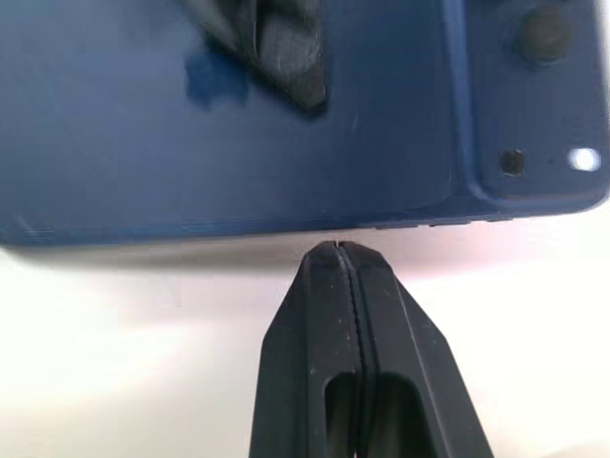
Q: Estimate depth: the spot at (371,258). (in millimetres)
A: Maybe 81 mm.
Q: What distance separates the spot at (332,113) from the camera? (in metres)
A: Close to 0.091 m.
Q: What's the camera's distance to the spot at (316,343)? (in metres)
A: It's about 0.061 m away.
